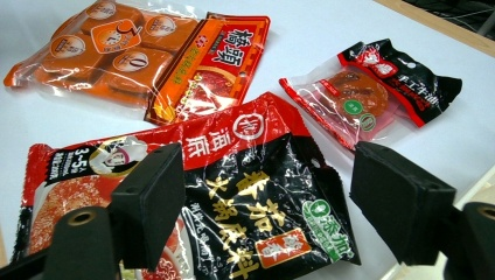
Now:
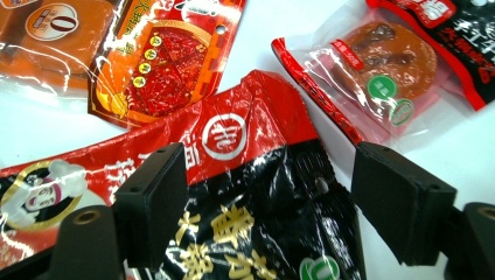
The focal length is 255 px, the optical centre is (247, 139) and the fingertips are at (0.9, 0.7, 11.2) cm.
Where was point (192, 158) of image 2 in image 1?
[224, 141]
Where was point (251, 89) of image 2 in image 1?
[266, 100]
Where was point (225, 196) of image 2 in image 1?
[248, 165]
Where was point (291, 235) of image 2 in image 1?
[295, 187]
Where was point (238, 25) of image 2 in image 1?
[255, 72]
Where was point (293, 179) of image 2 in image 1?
[296, 154]
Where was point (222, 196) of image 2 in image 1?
[245, 165]
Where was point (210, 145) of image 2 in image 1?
[239, 131]
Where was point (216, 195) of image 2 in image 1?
[241, 165]
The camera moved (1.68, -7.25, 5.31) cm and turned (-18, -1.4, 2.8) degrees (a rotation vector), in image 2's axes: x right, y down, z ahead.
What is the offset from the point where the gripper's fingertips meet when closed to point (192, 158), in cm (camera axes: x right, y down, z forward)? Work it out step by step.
In image 1: (224, 141)
Lens distortion: small
With the camera's turn undone = (224, 141) rotated by (18, 1.4, -2.8) degrees = (227, 60)
Parallax in y = 60 − 158 = -98 px
Pixels from centre = 60 − 139 = -79 px
Depth = (focal length × move down − pixels from centre × move ahead) / parallax = (255 × (-7.25) − (-79) × 5.31) / (-98) = (-1848.75 − (-419.49)) / (-98) = -1429.26 / (-98) = 14.6 cm
Right of the camera = (x − centre x) × depth / focal length = (192 − 247) × 14.6 / 255 = -3.1 cm
Down from the camera = (y − centre y) × depth / focal length = (158 − 139) × 14.6 / 255 = 1.1 cm
Offset = (right, down, depth) − fingertips = (-3.1, 1.1, 14.6) − (0.9, 0.7, 11.2) = (-4.0, 0.4, 3.4) cm
Between the fingers? no
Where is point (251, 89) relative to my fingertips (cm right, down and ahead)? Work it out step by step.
In image 1: (266, 100)
Lens distortion: small
With the camera's turn undone = (266, 100) rotated by (18, 1.4, -2.8) degrees = (270, 9)
Parallax in y = 9 − 89 = -80 px
Pixels from centre = 9 − 139 = -130 px
Depth = (focal length × move down − pixels from centre × move ahead) / parallax = (255 × (-7.25) − (-130) × 5.31) / (-80) = (-1848.75 − (-690.3)) / (-80) = -1158.45 / (-80) = 14.5 cm
Right of the camera = (x − centre x) × depth / focal length = (251 − 247) × 14.5 / 255 = 0.2 cm
Down from the camera = (y − centre y) × depth / focal length = (89 − 139) × 14.5 / 255 = -2.8 cm
Offset = (right, down, depth) − fingertips = (0.2, -2.8, 14.5) − (0.9, 0.7, 11.2) = (-0.7, -3.5, 3.3) cm
Between the fingers? no
